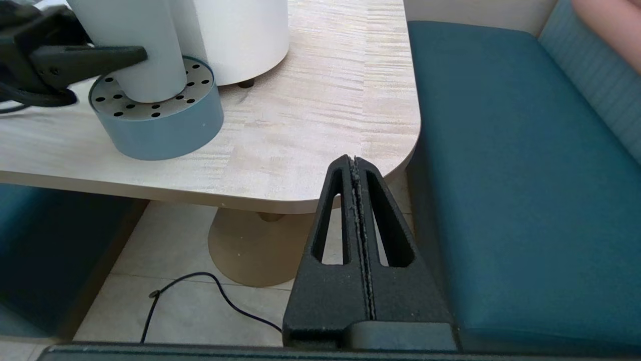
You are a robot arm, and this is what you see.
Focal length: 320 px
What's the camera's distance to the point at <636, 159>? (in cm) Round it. Close to 84 cm.
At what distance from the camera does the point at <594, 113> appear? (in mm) That's 933 mm.
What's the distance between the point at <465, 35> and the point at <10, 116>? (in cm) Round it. ~134 cm
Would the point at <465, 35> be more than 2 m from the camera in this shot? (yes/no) No
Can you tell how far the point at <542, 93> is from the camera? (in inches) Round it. It's about 38 in away.
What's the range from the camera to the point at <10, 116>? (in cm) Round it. Depth: 37 cm.
